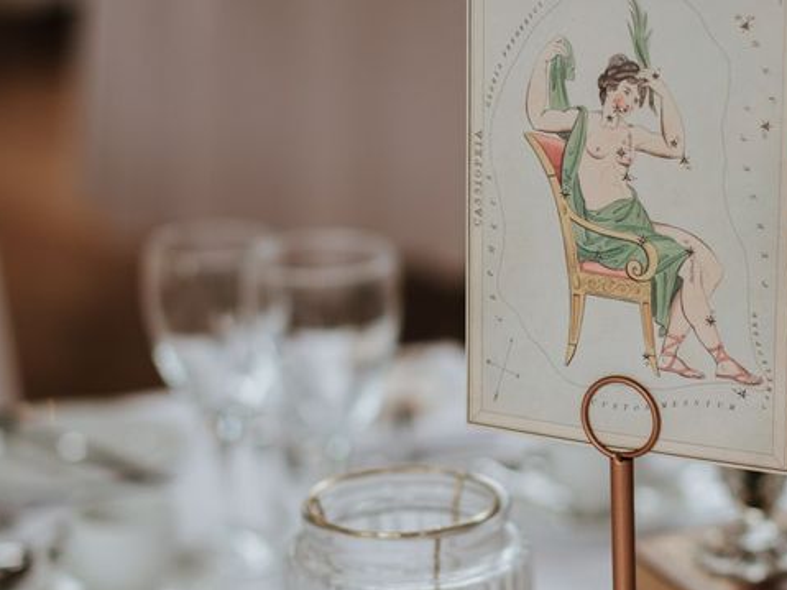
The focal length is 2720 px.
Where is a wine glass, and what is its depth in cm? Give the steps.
Location: (214, 364)
Edges: (184, 222), (260, 571)
Apparent span = √((260 − 184)² + (571 − 222)²) = 357 px
True span ≈ 16.5 cm
Depth = focal length × true span / apparent span = 2720 × 16.5 / 357 = 125.7 cm
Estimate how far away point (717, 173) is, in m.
0.78
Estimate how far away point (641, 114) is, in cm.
78.8
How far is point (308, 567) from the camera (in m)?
0.90
